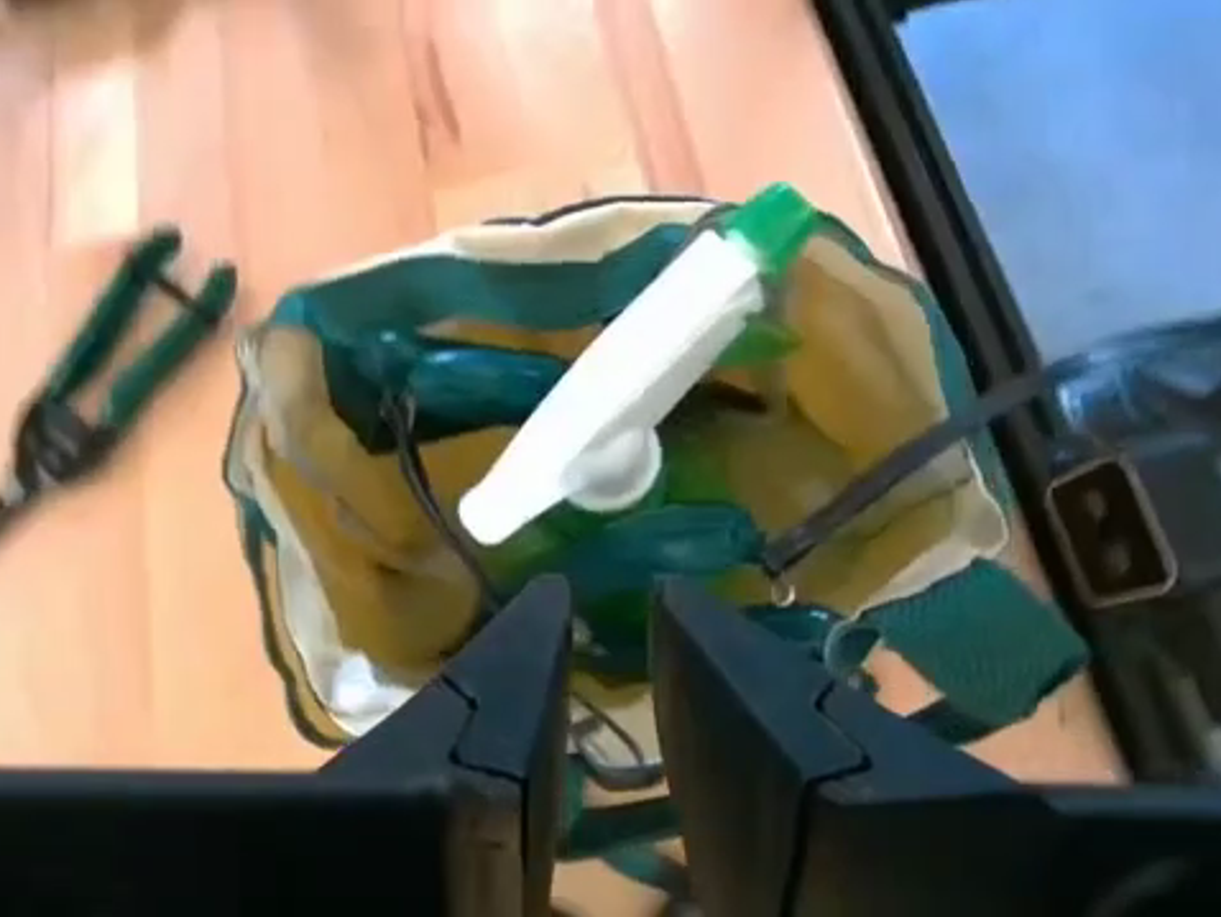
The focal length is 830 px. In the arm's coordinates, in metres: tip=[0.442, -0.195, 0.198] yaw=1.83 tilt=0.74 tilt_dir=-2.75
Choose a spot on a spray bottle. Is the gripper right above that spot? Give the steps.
Spray bottle: pixel (627, 381)
Going straight down, the gripper lands at: (619, 677)
Gap right in the picture ≈ 0.005 m
Gap up in the picture ≈ 0.053 m
Picture right, in the arm's axes = (cos(yaw), sin(yaw)) = (cos(1.83), sin(1.83)) = (-0.256, 0.967)
Picture up, in the arm's axes = (-sin(yaw), cos(yaw)) = (-0.967, -0.256)
Move = gap right × picture right + gap up × picture up = 0.005 × (-0.256, 0.967) + 0.053 × (-0.967, -0.256) = (-0.053, -0.009) m
Target = tip + move = (0.442, -0.195) + (-0.053, -0.009) = (0.389, -0.204) m
Distance to move = √((-0.053)² + (-0.009)²) = 0.054 m
Lined up (within 0.02 m)? 0.054 ≥ 0.02, so no
